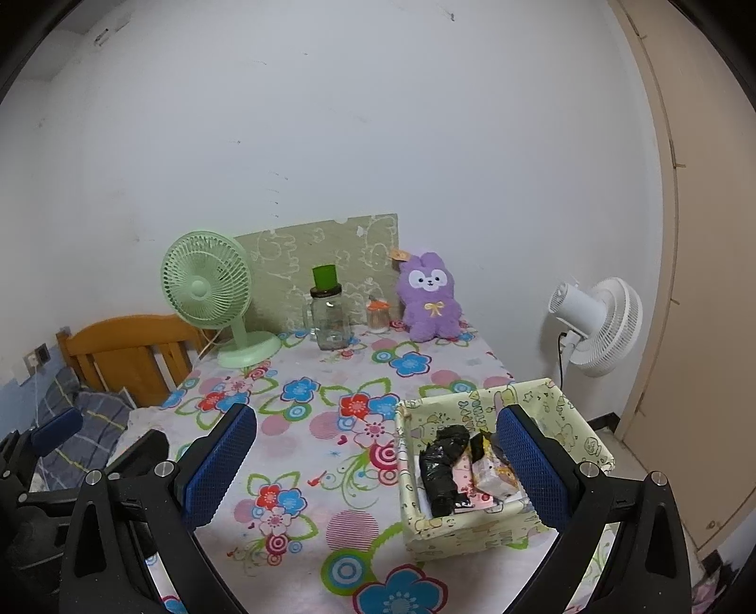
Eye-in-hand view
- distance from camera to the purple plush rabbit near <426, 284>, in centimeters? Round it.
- about 65 centimeters
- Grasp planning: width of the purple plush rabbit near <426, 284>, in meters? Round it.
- about 0.12 meters
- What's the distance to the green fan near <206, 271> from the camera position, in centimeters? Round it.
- about 49 centimeters
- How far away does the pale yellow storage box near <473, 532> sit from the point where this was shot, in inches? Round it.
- about 7 inches
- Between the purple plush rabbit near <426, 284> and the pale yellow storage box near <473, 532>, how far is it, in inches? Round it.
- about 21 inches
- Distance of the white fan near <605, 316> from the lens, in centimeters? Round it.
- about 59 centimeters
